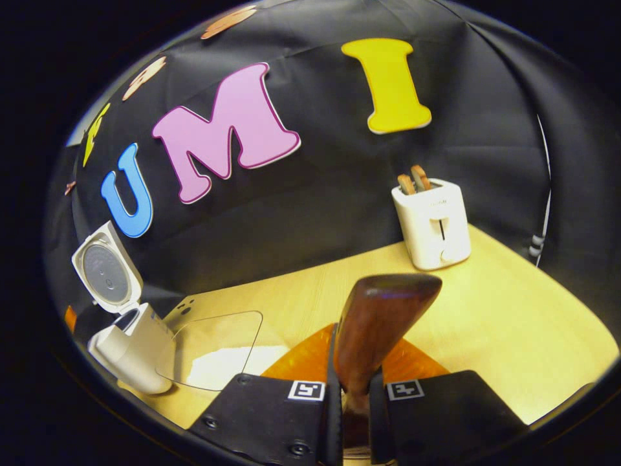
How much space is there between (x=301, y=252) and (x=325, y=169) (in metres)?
0.26

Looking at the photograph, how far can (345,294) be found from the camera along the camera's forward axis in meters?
0.42

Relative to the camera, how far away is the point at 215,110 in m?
0.38

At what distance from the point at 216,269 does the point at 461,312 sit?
2.219 feet

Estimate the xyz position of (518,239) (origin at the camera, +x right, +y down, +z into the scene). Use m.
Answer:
(0.589, 0.015, 0.380)

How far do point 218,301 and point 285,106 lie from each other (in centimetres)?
67.2

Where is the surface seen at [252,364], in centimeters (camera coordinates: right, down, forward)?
(-10.4, 23.2, 26.4)

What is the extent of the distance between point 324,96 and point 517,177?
0.53m

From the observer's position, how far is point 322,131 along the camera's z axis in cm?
40.6

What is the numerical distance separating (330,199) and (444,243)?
281 millimetres

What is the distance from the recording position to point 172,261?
0.62 metres

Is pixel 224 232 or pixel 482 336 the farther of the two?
pixel 224 232

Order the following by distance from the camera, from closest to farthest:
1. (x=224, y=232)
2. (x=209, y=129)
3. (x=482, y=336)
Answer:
(x=482, y=336)
(x=209, y=129)
(x=224, y=232)

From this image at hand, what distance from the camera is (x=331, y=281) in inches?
19.69

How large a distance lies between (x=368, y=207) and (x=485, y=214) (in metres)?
0.33

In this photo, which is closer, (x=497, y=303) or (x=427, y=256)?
(x=497, y=303)

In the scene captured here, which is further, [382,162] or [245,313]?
[245,313]

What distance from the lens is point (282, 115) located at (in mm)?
389

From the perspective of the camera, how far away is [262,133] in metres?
0.41

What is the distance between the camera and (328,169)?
1.486 feet

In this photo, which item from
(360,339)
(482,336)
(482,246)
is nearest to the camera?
(360,339)

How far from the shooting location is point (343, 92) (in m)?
0.35

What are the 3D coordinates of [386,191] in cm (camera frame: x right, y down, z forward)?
(17.9, -11.4, 47.2)
